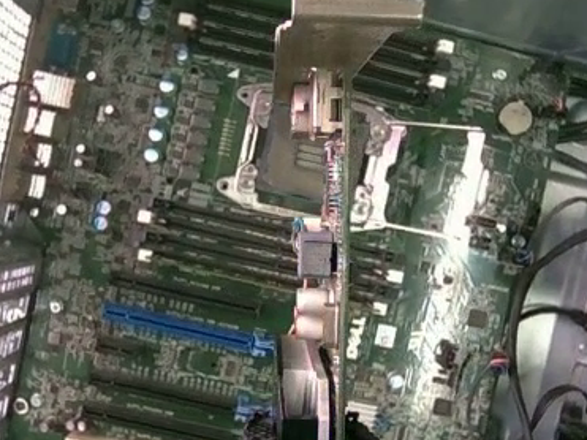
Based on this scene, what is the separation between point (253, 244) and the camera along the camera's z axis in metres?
0.371

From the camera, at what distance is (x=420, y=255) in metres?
0.377

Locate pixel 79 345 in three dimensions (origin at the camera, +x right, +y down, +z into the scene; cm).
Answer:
(-12.9, 7.6, 36.8)

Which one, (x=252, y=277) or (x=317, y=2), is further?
(x=252, y=277)

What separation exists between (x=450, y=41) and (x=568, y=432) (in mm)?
225

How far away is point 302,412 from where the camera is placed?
13.4cm

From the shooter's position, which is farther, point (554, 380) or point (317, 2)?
point (554, 380)

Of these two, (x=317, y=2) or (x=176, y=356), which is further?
(x=176, y=356)

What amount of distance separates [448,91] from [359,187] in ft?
0.259

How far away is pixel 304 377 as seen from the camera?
14.0 cm

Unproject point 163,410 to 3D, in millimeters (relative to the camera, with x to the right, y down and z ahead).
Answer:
(-79, 116, 370)

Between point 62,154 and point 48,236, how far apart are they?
50 mm

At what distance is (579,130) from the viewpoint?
39.1 cm

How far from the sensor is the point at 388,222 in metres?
0.374

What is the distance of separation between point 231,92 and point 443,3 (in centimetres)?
12.8

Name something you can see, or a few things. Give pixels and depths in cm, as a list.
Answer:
- gpu (345, 7): 11.3 cm
- mobo (166, 195): 37.0 cm

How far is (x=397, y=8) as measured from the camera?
0.113m

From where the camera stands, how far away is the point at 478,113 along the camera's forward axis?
1.246 feet
